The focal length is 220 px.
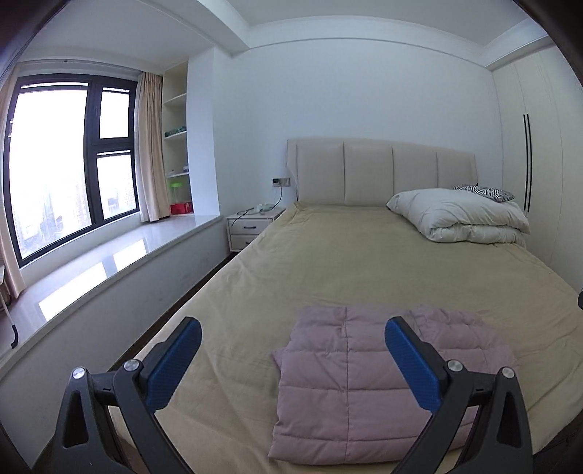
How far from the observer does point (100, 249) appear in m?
1.33

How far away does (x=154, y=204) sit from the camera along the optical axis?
1950 mm

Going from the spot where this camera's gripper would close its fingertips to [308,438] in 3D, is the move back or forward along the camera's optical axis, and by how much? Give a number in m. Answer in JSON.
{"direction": "forward", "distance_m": 0.109}

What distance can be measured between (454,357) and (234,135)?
2.33 m

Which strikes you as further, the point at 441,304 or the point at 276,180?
the point at 276,180

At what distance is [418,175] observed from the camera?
5.492 feet

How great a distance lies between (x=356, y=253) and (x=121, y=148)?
2.42 m

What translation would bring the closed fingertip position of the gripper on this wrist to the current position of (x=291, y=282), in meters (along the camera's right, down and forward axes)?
(-0.002, 0.069, 0.618)

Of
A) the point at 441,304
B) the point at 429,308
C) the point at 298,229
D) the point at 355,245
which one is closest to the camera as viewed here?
the point at 429,308

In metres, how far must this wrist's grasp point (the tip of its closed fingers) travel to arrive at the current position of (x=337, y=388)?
0.26

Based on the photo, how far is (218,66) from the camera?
1.56m

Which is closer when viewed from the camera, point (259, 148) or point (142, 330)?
point (142, 330)

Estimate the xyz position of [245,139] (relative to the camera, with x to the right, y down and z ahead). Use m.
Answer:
(-0.491, -1.169, 2.064)

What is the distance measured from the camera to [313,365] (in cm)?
34.1

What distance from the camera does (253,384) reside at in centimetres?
36.6

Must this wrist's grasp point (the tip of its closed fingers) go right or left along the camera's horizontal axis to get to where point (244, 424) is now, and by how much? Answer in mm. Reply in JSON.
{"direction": "left", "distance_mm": 79}

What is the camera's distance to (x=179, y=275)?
1.47m

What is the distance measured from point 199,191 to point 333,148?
134.7cm

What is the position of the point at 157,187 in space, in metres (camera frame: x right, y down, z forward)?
(-1.425, -0.674, 1.969)

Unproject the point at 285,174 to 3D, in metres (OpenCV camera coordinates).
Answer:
(-0.072, -0.774, 2.127)

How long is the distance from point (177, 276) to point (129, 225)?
1.05 meters

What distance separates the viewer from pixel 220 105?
1.73 metres

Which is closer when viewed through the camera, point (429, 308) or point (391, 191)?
point (429, 308)

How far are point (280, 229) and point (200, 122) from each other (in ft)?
4.68

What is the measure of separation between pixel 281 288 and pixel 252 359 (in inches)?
12.05

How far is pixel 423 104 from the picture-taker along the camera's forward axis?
152.3cm

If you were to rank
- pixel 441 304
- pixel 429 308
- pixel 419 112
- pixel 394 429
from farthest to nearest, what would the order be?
pixel 419 112 > pixel 441 304 > pixel 429 308 > pixel 394 429
